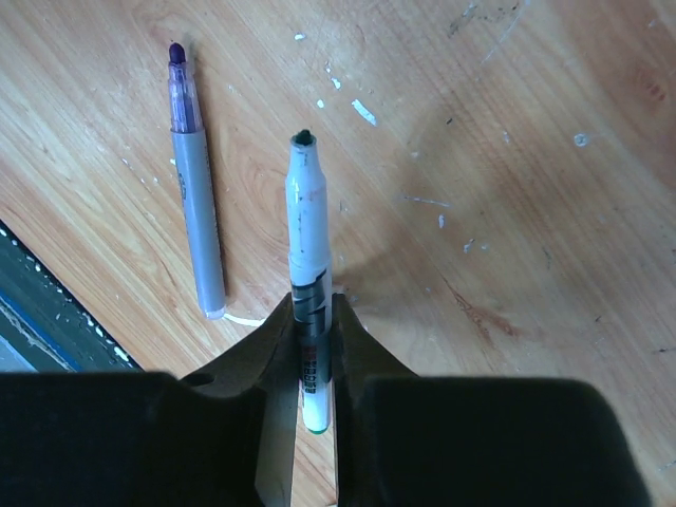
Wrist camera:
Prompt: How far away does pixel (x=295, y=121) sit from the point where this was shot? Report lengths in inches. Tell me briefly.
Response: Pixel (x=295, y=121) has a depth from the camera of 4.9 inches.

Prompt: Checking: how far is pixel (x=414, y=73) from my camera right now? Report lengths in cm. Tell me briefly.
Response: The camera is separated from pixel (x=414, y=73) by 10.3 centimeters.

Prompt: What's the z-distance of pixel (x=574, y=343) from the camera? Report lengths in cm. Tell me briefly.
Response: Pixel (x=574, y=343) is at a depth of 12.2 centimeters.

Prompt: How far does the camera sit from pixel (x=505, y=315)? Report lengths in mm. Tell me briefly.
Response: From the viewpoint of this photo, pixel (x=505, y=315) is 127 millimeters away.

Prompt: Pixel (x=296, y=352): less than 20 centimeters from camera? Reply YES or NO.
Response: YES

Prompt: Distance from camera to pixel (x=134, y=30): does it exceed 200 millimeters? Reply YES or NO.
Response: NO

